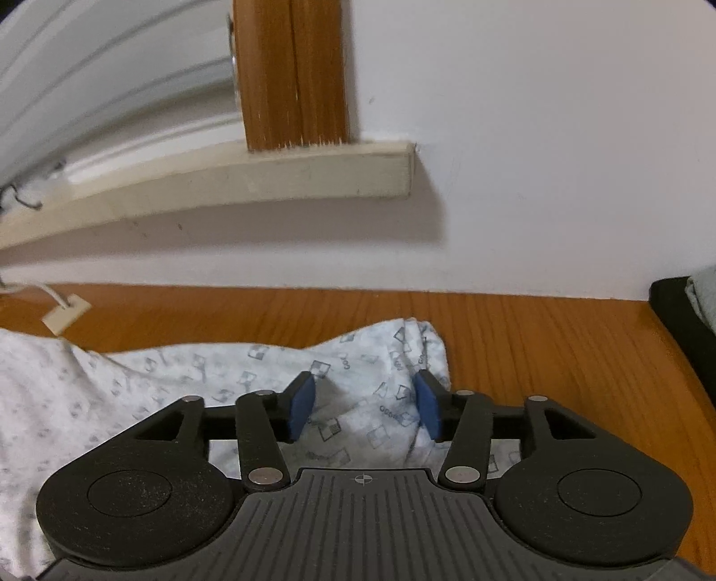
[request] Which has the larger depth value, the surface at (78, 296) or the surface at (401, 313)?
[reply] the surface at (78, 296)
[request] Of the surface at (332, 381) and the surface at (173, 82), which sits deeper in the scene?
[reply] the surface at (173, 82)
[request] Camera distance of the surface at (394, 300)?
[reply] 25.2 cm
